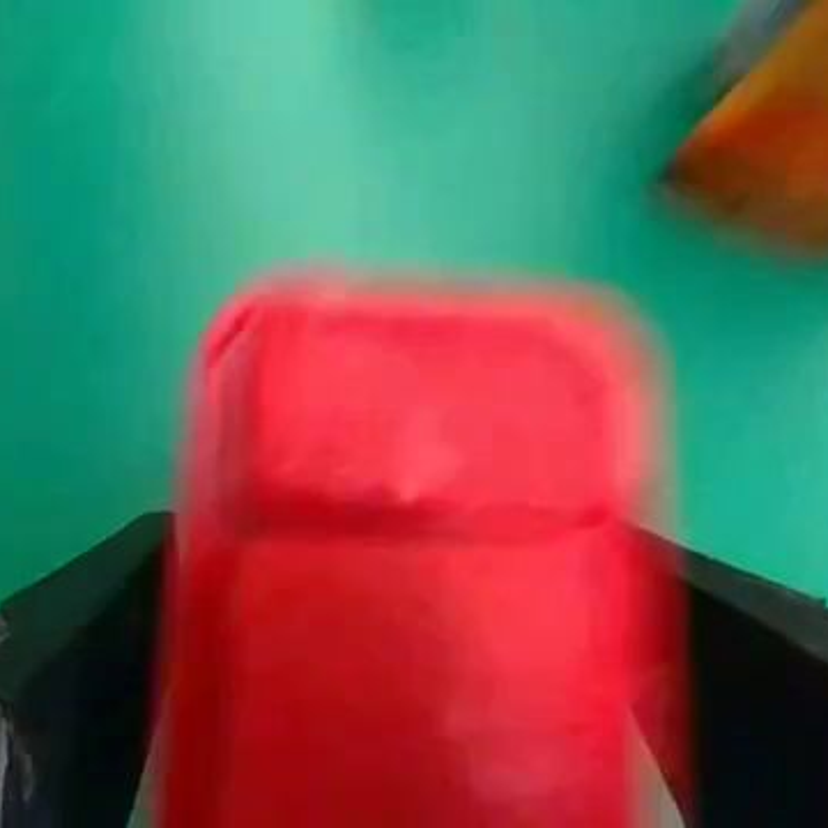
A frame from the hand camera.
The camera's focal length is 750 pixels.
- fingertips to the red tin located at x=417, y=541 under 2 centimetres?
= No
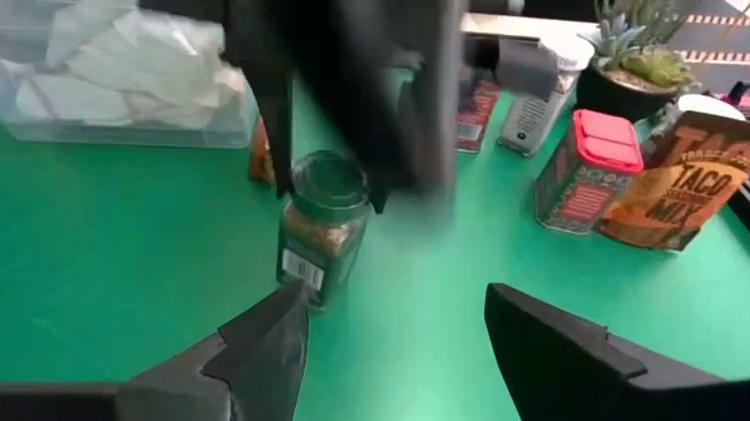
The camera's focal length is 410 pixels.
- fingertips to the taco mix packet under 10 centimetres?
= No
